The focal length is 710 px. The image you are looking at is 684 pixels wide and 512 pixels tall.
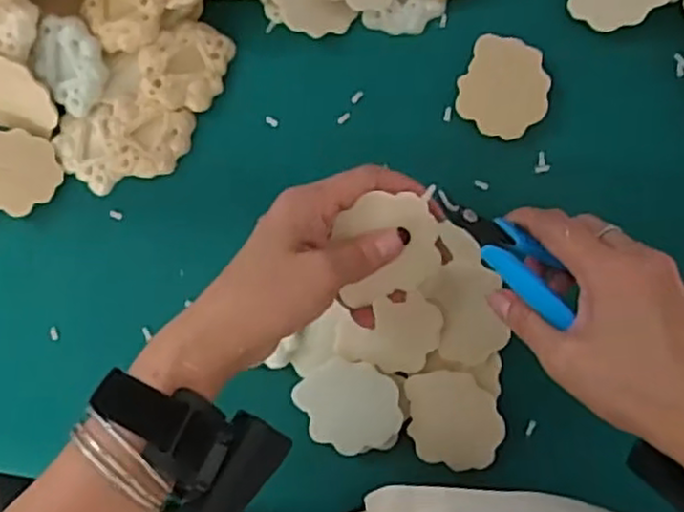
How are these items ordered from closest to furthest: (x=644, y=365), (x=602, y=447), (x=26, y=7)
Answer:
(x=644, y=365) → (x=602, y=447) → (x=26, y=7)

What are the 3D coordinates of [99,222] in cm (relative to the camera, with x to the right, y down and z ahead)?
(-17.0, -2.4, 50.0)

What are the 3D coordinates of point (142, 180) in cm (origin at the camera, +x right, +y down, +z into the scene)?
(-14.0, -5.3, 50.0)

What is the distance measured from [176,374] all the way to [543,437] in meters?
0.245

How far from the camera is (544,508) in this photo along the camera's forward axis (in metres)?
0.380

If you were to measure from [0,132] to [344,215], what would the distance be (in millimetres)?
280

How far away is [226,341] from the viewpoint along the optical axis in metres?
0.322

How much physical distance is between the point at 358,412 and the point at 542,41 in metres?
0.267

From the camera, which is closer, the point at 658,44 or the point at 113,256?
the point at 658,44

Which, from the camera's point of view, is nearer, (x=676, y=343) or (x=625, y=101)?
(x=676, y=343)

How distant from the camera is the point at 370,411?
451mm

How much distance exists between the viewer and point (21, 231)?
50.4cm

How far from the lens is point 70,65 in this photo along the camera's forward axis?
0.488 m

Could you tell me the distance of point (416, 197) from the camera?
35.6 centimetres

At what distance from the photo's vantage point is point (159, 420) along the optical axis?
315 mm

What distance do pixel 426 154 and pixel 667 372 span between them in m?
0.229

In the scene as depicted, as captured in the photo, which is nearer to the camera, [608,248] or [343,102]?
[608,248]

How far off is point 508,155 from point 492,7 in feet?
0.324

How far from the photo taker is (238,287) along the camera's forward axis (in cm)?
32.5

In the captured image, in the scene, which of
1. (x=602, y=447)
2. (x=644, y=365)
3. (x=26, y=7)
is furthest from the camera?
(x=26, y=7)

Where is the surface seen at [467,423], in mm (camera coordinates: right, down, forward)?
(78, 104, 442)

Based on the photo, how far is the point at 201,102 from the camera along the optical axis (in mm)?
492

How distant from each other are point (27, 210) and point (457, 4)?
33.0 centimetres
